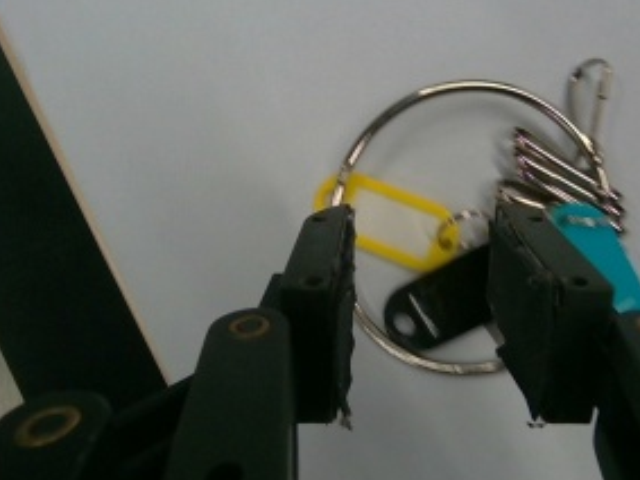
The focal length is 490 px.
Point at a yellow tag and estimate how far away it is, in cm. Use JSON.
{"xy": [390, 218], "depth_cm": 15.9}
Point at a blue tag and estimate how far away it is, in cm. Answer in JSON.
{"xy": [611, 256], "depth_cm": 13.7}
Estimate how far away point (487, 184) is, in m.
0.159
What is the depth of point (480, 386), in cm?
15.2
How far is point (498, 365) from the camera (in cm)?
14.9
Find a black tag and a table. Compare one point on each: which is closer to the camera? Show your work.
Black tag: pixel (442, 304), depth ≈ 14.6 cm
Table: pixel (184, 82), depth ≈ 17.4 cm
Compare the depths: 14.6 < 17.4
Closer: black tag
